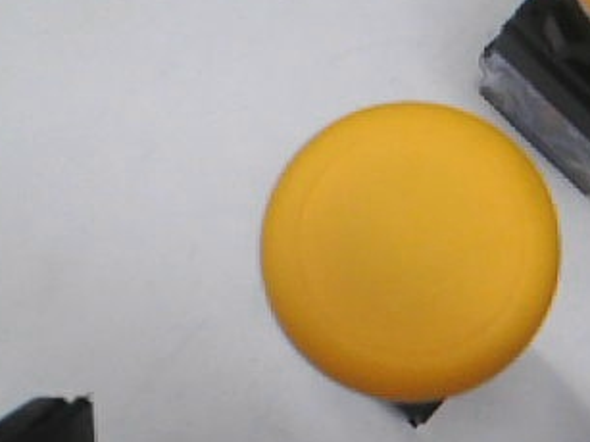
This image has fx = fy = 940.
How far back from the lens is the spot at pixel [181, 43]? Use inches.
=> about 8.1 in
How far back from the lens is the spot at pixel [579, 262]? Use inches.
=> about 7.5 in
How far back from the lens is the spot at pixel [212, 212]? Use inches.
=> about 7.8 in
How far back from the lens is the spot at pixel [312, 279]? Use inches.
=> about 4.6 in
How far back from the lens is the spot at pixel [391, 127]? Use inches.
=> about 4.8 in
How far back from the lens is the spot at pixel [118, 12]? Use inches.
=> about 8.2 in
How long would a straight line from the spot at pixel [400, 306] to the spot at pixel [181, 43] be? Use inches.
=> about 4.3 in
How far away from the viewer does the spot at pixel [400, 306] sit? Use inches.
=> about 4.5 in
